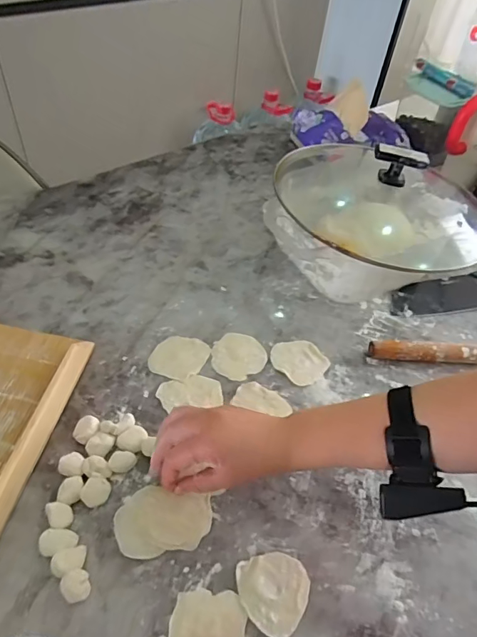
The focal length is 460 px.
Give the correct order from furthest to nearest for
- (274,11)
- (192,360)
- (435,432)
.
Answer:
(274,11) → (192,360) → (435,432)

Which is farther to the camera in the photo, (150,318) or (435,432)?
(150,318)

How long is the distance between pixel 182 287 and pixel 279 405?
23.7cm

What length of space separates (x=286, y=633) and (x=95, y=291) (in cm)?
48.1

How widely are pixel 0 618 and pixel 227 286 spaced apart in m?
0.474

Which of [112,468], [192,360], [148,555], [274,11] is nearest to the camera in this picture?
[148,555]

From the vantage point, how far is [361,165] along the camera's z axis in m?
0.764

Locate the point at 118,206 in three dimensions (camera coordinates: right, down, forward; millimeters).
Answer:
(-207, -193, 793)

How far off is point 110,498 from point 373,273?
424 mm

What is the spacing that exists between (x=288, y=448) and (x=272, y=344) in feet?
0.718

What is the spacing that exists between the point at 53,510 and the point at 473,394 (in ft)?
1.308

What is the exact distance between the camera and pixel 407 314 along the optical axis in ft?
2.242

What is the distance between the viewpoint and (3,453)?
0.473 m

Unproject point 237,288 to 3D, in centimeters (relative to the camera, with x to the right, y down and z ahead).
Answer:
(-0.1, -4.4, 68.7)

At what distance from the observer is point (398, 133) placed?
952 mm

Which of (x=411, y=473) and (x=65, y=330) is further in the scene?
(x=65, y=330)

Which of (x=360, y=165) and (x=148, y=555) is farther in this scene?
(x=360, y=165)

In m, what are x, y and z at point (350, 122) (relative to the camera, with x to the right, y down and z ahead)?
(0.213, -0.372, 0.895)

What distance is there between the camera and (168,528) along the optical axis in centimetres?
44.4

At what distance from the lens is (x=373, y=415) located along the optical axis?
418 millimetres

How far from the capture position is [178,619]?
39.6cm

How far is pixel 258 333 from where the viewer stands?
631 millimetres

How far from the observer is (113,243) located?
0.729 meters
